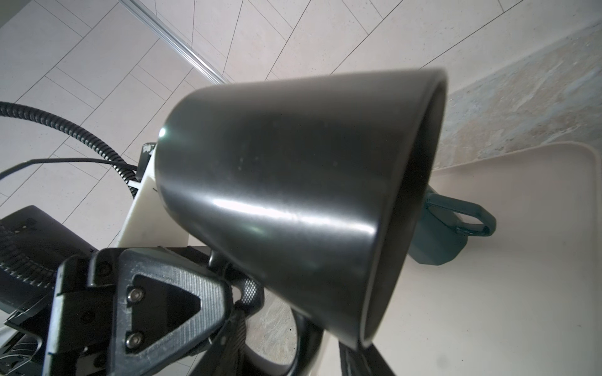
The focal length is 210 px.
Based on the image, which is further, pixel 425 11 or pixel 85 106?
pixel 85 106

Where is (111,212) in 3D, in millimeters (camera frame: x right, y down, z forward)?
(-549, 38, 645)

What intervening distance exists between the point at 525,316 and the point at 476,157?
0.216m

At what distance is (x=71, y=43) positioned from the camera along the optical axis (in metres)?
0.642

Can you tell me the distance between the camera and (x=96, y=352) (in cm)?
12.7

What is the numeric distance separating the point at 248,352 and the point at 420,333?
26.1 cm

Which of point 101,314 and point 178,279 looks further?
point 101,314

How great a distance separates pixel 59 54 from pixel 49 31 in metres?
0.063

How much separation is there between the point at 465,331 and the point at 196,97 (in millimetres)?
318

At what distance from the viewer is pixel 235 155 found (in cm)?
7.1

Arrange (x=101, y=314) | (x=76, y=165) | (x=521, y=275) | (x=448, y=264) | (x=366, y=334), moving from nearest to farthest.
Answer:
1. (x=366, y=334)
2. (x=101, y=314)
3. (x=521, y=275)
4. (x=448, y=264)
5. (x=76, y=165)

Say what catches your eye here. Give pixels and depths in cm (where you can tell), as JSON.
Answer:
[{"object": "teal mug", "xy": [449, 234], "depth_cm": 26.1}, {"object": "handle", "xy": [306, 338]}]

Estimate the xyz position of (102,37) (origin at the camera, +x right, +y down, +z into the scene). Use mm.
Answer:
(-602, -483, 674)

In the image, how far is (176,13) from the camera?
673 mm

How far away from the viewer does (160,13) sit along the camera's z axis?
0.705 meters

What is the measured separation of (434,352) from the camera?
23.9cm

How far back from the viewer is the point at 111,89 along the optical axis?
0.674 m

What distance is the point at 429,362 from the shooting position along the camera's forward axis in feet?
0.779
